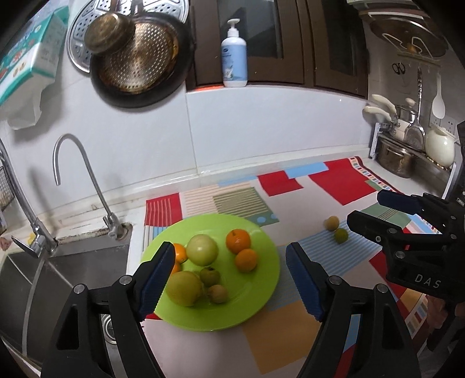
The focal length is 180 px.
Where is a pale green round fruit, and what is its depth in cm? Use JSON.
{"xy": [202, 248], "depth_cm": 25.1}
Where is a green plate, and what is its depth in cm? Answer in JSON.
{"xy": [250, 290], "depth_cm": 21.9}
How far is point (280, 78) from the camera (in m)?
0.426
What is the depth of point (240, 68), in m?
0.336
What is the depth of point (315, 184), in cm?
44.8
